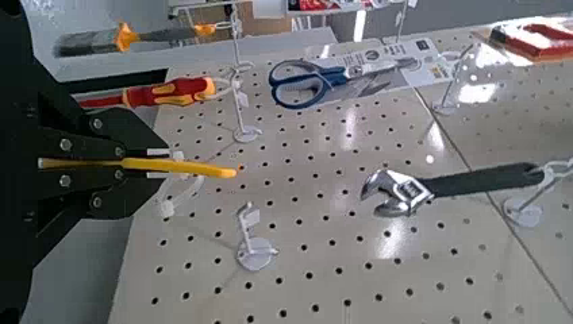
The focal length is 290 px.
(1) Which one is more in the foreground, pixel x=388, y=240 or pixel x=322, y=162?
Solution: pixel x=388, y=240
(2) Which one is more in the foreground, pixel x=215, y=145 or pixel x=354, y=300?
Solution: pixel x=354, y=300
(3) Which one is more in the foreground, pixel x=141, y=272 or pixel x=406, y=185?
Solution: pixel x=406, y=185
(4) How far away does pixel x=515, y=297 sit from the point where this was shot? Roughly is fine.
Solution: 0.25 meters
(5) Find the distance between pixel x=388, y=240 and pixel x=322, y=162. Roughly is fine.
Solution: 0.12 meters
